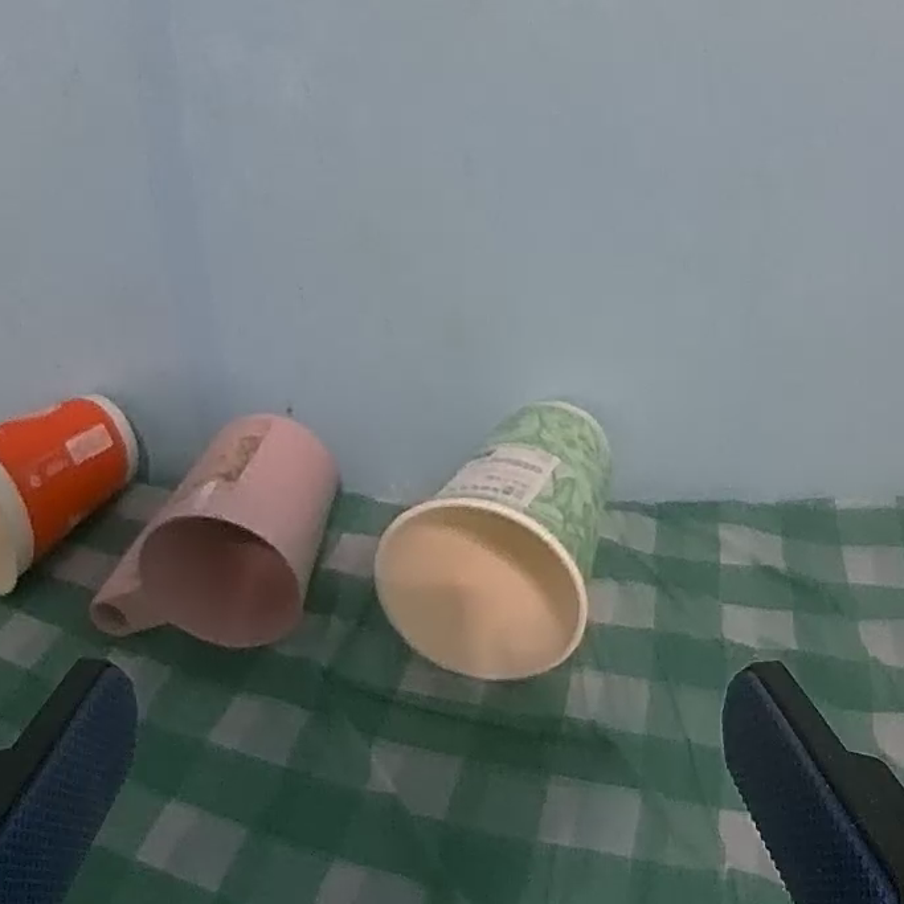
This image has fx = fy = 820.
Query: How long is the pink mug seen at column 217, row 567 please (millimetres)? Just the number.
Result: 111
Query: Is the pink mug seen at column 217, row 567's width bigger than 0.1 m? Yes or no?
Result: No.
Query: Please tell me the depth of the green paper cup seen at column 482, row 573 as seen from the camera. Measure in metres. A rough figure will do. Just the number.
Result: 0.38
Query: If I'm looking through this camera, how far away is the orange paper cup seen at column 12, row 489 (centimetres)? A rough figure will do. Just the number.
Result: 36
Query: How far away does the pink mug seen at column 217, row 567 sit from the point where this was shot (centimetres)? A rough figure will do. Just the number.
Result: 37
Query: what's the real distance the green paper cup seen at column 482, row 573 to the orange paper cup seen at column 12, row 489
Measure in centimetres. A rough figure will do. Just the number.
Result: 23
